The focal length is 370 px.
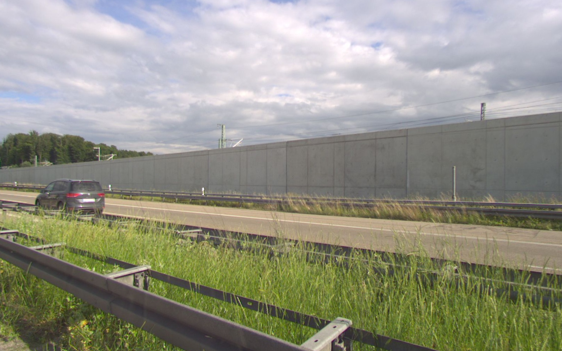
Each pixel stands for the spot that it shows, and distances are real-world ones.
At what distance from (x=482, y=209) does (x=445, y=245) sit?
8.29 metres

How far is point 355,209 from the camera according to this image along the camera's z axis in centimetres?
2014

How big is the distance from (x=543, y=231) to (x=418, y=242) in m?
6.69

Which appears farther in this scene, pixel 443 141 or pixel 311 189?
pixel 311 189

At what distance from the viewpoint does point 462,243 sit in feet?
33.1

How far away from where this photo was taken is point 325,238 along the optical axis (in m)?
10.6

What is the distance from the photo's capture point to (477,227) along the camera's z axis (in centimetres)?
1502

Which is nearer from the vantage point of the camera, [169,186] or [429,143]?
[429,143]

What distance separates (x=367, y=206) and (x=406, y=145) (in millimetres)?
6870

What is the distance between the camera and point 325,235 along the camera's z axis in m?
11.4

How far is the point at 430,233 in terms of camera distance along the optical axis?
40.0 ft

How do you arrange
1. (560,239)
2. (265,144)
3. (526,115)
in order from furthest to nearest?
(265,144)
(526,115)
(560,239)

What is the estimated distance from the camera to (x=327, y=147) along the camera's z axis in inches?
1116

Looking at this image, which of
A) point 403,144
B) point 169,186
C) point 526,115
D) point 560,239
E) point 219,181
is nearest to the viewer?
point 560,239

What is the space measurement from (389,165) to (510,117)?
7.29 metres

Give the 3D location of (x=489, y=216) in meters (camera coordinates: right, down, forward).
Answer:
(8.96, 1.72, 16.38)

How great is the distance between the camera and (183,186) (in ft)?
130

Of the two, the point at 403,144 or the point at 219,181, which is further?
the point at 219,181

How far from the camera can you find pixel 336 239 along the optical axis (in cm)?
1047

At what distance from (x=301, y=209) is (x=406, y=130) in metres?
8.81

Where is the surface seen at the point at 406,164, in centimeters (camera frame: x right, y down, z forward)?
(820, -74, 2459)

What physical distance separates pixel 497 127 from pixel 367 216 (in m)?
9.26

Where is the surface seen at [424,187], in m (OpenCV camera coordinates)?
(9.07, 0.74, 23.82)
